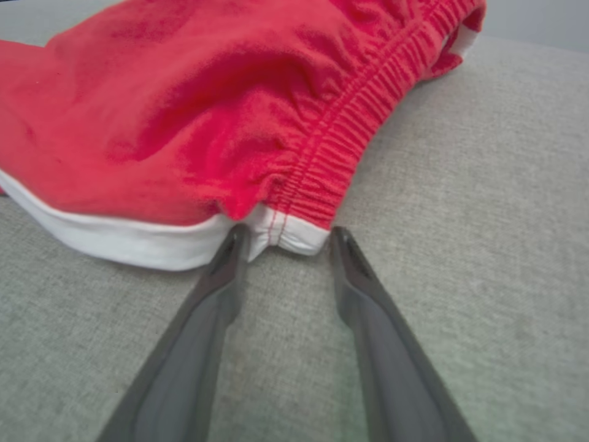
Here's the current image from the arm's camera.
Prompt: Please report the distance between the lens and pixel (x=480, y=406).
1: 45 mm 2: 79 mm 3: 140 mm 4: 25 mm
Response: 2

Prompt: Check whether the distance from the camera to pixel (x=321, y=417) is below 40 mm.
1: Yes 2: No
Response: 2

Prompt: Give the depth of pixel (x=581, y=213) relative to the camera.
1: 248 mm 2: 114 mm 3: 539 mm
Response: 2

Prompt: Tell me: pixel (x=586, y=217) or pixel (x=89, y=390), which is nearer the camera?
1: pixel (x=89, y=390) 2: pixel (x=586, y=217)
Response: 1

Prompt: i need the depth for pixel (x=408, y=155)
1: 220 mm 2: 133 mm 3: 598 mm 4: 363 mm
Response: 2

